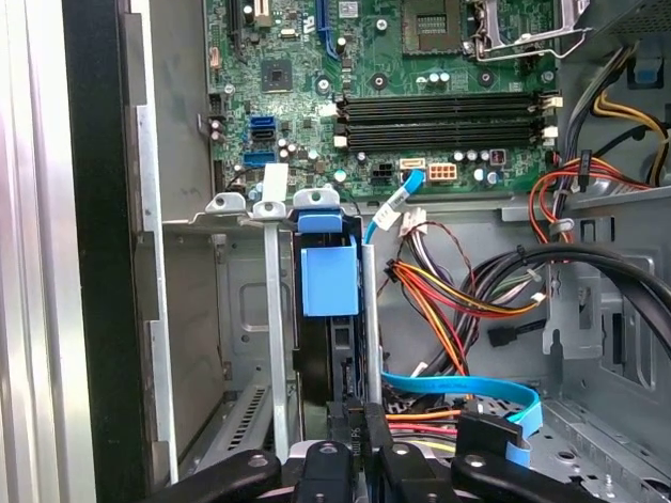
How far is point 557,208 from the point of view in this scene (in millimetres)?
284

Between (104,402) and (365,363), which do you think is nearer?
(104,402)

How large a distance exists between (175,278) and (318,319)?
10.4cm

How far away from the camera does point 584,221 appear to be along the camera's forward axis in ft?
0.915

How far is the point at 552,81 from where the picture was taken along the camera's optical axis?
0.971 feet

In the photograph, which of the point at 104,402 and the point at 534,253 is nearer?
the point at 104,402

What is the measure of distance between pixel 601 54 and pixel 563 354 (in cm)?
20.9

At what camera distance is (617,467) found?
19.7cm

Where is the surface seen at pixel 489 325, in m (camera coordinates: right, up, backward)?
(0.116, -0.055, -0.316)

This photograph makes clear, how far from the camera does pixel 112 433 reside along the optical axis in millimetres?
144

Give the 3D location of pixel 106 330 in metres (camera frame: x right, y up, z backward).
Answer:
(-0.079, -0.027, -0.143)

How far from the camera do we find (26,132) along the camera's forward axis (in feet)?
1.028

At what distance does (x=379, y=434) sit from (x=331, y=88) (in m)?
0.242

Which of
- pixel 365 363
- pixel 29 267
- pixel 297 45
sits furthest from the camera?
pixel 29 267

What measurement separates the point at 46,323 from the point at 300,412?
25.7 centimetres

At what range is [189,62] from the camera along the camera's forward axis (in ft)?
0.874

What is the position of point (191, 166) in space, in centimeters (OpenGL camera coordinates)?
(-9.0, 5.3, -26.4)

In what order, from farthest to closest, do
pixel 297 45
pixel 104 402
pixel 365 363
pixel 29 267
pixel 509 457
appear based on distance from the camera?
pixel 29 267 → pixel 297 45 → pixel 365 363 → pixel 104 402 → pixel 509 457

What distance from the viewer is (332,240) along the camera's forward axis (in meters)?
0.163

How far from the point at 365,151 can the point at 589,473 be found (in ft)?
0.739

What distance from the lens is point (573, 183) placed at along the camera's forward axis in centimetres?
28.3

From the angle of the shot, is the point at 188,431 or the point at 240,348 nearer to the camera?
the point at 188,431

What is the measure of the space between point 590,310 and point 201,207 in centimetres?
25.6
